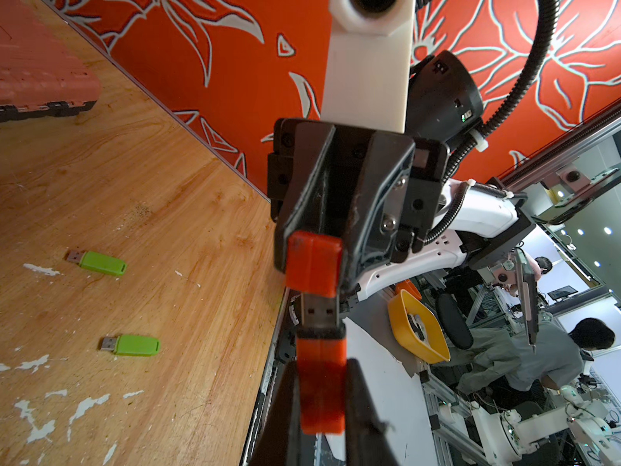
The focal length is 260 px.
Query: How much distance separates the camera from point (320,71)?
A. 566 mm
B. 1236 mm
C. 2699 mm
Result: A.
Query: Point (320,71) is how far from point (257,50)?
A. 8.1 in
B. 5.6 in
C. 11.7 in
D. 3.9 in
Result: B.
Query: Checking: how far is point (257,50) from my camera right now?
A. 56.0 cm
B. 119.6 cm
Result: A.
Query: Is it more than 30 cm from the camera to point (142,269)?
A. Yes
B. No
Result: A.
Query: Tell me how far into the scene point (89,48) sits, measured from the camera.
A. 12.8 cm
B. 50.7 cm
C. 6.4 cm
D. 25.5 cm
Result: B.
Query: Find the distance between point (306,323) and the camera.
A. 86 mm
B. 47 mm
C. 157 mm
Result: A.
